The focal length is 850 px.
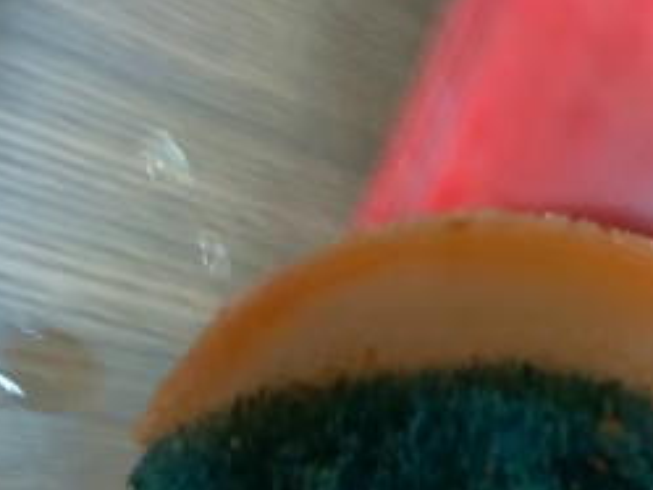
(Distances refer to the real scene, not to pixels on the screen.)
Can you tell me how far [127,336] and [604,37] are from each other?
0.124 meters

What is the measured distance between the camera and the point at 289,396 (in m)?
0.070

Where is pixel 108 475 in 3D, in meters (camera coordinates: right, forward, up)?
(-0.047, 0.199, -0.052)

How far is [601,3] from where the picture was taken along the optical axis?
0.185 metres

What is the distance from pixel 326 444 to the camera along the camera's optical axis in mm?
67

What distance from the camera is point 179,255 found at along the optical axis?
18.8 centimetres

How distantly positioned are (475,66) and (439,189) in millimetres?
28

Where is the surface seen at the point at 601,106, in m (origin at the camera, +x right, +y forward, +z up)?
(0.064, 0.192, 0.032)

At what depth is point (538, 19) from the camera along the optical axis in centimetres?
18.4

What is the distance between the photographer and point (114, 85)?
0.579ft

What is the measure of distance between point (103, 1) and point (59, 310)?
6.2 centimetres

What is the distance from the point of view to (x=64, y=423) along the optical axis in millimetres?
194

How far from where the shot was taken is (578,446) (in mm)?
62

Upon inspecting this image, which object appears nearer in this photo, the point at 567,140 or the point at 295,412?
the point at 295,412

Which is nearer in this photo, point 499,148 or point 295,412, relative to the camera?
point 295,412

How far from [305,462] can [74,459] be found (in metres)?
0.142

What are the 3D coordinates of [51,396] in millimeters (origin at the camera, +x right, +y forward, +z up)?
(-57, 191, -33)

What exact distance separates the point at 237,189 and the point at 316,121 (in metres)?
0.022

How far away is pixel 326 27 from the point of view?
18.0 centimetres
